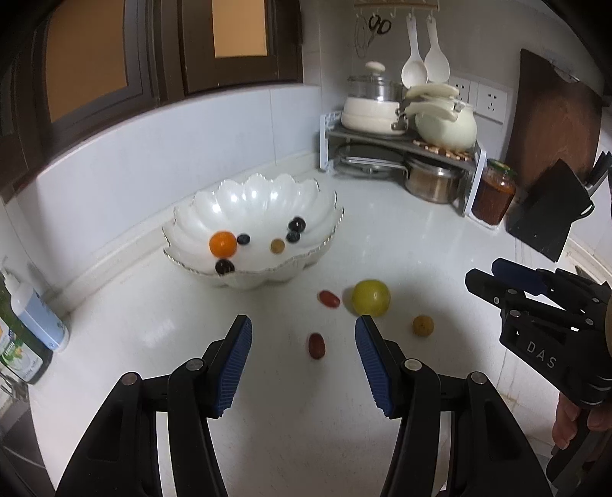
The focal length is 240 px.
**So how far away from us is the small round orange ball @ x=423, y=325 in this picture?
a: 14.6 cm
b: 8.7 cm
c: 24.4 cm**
c

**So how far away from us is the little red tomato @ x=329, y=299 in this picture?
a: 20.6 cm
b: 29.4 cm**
b

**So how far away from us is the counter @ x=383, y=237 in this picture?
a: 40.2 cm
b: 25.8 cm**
a

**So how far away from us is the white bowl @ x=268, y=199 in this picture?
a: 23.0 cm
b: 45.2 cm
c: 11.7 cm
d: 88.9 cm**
b

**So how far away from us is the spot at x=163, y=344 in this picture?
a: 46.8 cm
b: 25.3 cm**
b

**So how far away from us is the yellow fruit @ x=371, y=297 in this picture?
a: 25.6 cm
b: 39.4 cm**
a

